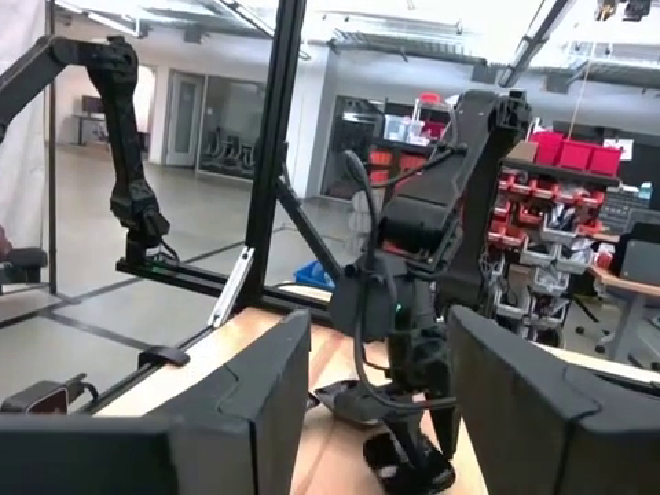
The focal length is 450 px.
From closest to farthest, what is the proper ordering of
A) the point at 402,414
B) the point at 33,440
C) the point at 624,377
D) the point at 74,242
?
the point at 33,440 → the point at 402,414 → the point at 624,377 → the point at 74,242

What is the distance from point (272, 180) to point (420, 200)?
370mm

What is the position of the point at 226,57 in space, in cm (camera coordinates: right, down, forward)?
(-115.9, -212.4, 497.5)

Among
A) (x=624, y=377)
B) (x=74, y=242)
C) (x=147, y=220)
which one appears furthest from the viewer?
(x=74, y=242)

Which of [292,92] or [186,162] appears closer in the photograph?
[292,92]

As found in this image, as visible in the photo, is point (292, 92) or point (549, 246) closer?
point (292, 92)

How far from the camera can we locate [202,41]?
4.995 m

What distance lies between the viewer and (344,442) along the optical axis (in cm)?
48.0

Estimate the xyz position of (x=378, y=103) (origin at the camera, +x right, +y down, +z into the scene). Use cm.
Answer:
(54.9, -161.8, 503.0)

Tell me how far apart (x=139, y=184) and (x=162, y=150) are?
465.7 cm

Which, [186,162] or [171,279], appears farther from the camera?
[186,162]

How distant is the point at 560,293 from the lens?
215.0 centimetres

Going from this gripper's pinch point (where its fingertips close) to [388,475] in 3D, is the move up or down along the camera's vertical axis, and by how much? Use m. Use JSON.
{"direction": "down", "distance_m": 0.200}

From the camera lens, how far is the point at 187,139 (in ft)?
16.773

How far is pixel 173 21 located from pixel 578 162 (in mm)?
4676

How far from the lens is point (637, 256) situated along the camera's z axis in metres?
2.021

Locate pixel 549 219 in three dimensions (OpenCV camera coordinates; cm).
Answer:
(103.8, -13.3, 209.9)

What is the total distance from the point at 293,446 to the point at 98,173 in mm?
4833

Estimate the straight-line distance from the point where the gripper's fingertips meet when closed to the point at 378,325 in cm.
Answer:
27.0

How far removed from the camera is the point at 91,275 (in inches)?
125.22

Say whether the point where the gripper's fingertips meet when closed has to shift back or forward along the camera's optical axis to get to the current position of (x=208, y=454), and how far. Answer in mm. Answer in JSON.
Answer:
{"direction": "back", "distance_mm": 65}

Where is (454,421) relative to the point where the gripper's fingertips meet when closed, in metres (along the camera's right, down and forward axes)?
(0.116, 0.158, 0.342)

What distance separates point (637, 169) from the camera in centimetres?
408.3

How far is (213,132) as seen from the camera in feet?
16.684

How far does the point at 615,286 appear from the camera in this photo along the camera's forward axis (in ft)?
6.714

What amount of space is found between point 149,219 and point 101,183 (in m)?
3.886

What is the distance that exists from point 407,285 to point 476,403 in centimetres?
32.6
